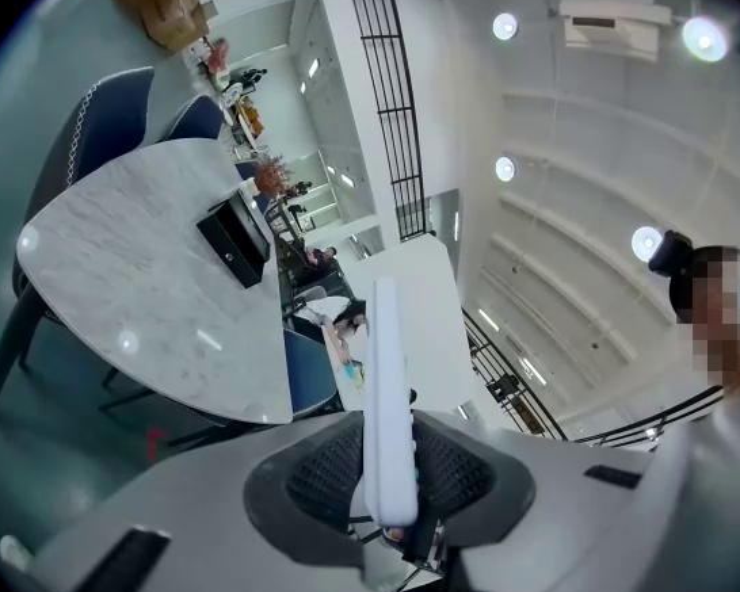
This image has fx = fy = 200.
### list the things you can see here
A gripper holding a long white object, a marble-look table with a black box on it, dark blue chairs, people, black railings and ceiling lights.

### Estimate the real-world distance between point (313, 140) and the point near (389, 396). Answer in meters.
around 6.70 m

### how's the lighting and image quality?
Brightly lit with glowing ceiling lights, but there's strong fisheye distortion and the background is a bit soft.

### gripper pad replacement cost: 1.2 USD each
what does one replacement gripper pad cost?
1.2 USD

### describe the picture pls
A tilted fisheye view of a large white indoor space, with a black gripper holding a slim white object near a marble-look table and a person with a pixelated face at the right.

